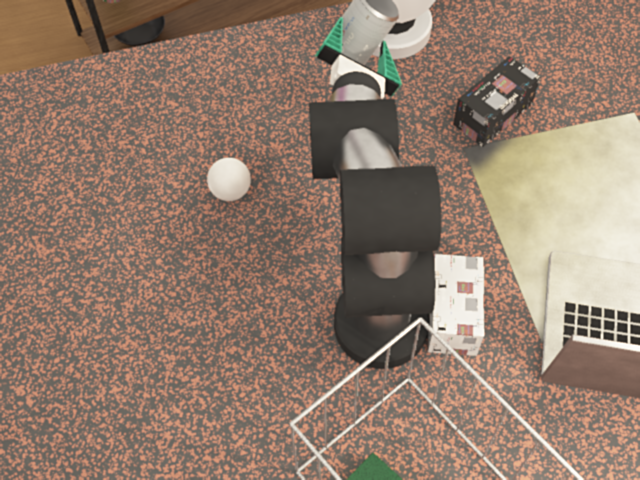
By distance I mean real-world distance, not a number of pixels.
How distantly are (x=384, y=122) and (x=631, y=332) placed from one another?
48.4 centimetres

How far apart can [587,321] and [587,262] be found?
0.10 meters

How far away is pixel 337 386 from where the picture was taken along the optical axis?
1042 mm

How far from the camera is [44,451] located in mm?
1215

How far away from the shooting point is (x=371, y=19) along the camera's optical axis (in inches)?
52.96

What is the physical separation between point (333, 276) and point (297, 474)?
1.015ft

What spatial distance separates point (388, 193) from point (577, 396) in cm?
44.6

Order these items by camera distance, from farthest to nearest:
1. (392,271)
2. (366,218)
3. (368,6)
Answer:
(368,6) → (392,271) → (366,218)

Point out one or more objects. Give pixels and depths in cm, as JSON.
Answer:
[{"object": "box", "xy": [458, 304], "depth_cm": 124.2}]

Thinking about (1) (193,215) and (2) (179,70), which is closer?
(1) (193,215)

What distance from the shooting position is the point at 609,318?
4.233 feet

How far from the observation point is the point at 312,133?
1150mm

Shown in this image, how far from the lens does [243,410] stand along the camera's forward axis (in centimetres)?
124.2

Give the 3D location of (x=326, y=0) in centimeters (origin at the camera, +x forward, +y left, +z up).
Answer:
(250.5, -1.9, 68.2)

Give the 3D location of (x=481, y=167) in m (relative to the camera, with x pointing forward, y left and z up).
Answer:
(1.445, -0.265, 0.119)

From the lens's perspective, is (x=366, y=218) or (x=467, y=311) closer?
(x=366, y=218)

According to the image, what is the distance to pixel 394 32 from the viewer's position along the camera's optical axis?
5.076ft

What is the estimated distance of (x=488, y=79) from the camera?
1448 millimetres
